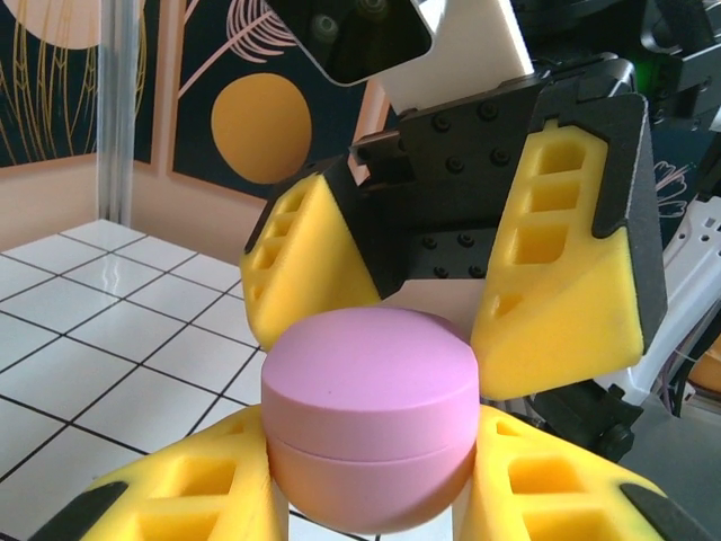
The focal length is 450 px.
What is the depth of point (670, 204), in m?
0.656
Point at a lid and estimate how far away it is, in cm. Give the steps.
Location: (366, 383)
Endpoints: (261, 383), (478, 383)
Size in the image = 478 − 261 = 217 px
Actual size ≈ 3.6 cm
Distance = focal length × actual size ÷ size in the image = 450 × 3.6 ÷ 217 = 7.5 cm
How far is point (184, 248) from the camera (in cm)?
77.5
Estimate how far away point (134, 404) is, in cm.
44.8
